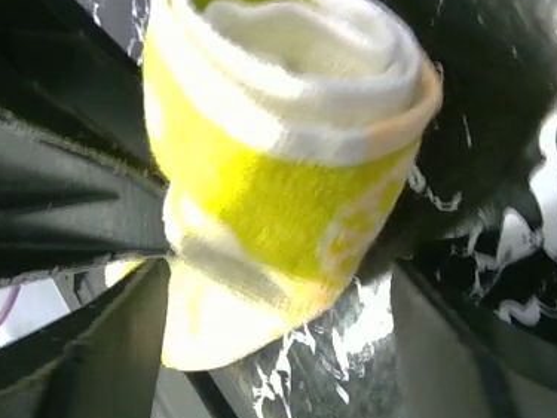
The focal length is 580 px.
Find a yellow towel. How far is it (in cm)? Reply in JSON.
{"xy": [279, 146], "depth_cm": 9.7}
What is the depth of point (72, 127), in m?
0.138
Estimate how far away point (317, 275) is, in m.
0.123
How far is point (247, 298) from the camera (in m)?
0.133
